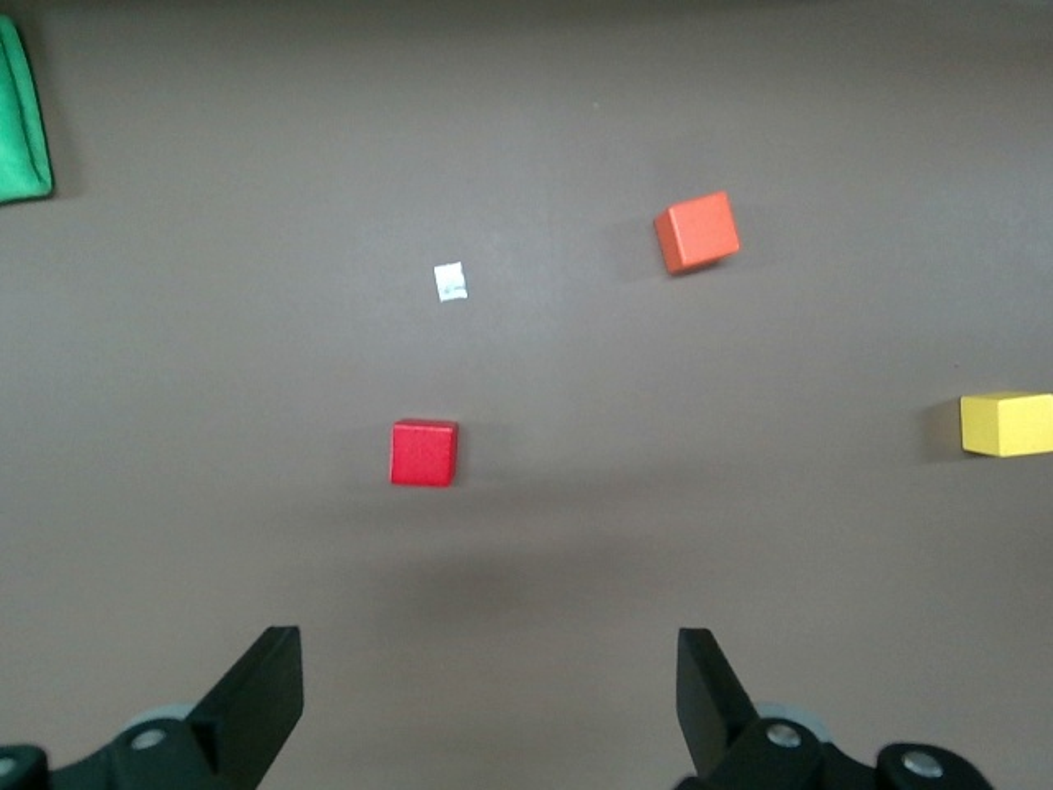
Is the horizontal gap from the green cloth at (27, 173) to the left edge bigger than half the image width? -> no
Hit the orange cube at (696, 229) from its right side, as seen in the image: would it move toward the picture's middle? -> yes
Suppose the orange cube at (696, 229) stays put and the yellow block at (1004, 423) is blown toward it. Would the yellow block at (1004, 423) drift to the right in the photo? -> no
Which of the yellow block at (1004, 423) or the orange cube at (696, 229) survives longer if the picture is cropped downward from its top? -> the yellow block
